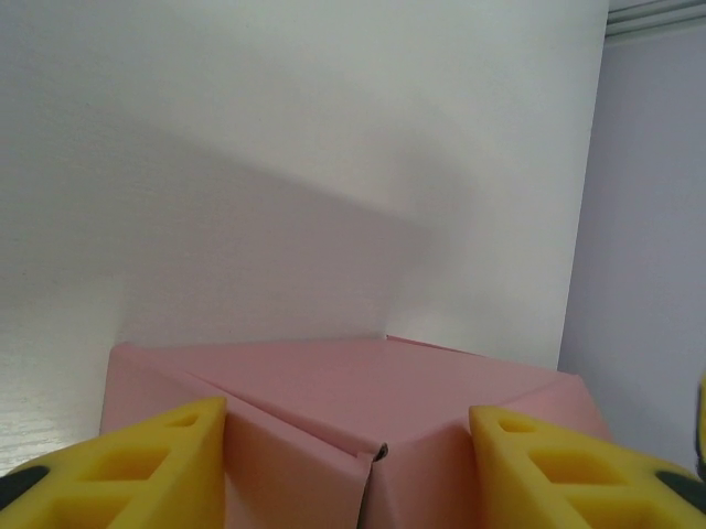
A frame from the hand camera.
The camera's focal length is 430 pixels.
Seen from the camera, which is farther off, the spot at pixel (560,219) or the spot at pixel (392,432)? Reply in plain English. The spot at pixel (560,219) is deeper.
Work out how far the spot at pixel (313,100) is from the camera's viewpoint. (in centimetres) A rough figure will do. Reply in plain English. I'd say 19 cm.
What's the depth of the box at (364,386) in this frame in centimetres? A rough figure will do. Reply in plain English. Looks like 12 cm.
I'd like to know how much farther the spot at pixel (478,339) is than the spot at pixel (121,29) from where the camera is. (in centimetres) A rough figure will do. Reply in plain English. Approximately 25 cm.
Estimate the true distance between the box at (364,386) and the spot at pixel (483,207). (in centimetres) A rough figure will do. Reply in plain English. They're about 27 cm apart.
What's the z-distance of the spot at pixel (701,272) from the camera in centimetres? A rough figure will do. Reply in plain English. 60 cm, roughly.
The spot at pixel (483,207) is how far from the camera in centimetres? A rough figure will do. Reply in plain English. Somewhere near 35 cm.
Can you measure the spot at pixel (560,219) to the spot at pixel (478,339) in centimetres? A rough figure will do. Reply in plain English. Somewhere around 28 cm.
